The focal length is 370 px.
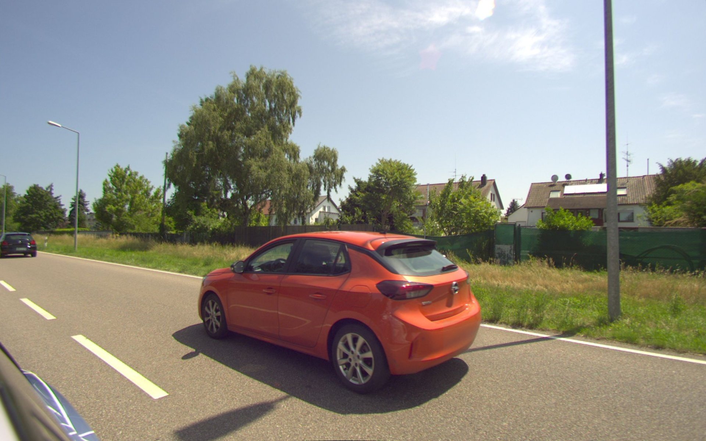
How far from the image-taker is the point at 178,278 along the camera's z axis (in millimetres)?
11842

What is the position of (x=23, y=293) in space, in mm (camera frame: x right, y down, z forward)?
(-7884, 1765, 8922)

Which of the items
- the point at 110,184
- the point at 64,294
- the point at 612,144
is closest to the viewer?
the point at 612,144

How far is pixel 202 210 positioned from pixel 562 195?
44003 mm

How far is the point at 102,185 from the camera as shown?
53.5 meters

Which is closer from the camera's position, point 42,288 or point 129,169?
point 42,288

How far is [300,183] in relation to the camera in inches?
1086

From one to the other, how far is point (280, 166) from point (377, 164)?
7707 millimetres

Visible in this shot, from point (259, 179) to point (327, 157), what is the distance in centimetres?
769

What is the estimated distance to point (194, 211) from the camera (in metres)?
39.6

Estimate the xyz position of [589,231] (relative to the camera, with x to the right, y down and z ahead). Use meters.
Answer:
(9.68, 0.47, 14.68)

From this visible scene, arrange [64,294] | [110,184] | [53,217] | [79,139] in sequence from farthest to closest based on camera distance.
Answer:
[53,217]
[110,184]
[79,139]
[64,294]

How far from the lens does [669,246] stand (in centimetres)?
1291

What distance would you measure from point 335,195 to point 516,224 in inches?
722

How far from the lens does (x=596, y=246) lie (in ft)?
47.3

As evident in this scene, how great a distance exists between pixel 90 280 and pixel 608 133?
13798 millimetres

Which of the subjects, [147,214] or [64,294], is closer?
[64,294]

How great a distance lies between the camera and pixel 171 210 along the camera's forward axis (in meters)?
40.5

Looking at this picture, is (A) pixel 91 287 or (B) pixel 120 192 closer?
(A) pixel 91 287

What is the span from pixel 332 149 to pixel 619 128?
27.5m

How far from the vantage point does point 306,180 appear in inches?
1131

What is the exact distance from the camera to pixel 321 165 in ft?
107

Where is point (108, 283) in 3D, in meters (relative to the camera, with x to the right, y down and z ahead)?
(-6.93, 1.82, 10.65)
